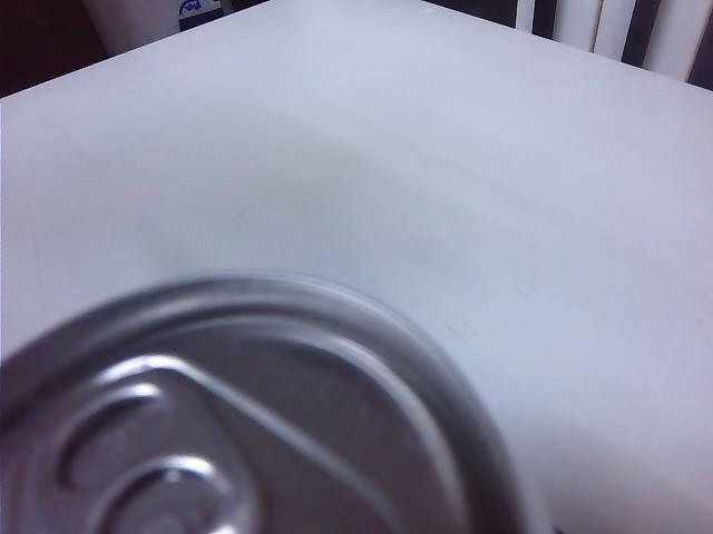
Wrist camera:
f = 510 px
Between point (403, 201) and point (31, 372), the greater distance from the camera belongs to point (403, 201).
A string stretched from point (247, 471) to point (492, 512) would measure 0.075 m.
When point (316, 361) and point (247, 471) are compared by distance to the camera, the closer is point (247, 471).
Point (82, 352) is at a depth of 0.198 m.
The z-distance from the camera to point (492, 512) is 0.146 m.
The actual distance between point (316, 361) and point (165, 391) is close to 0.055 m.
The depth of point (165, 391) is 0.182 m.
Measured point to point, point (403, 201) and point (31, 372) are 0.173 m apart.
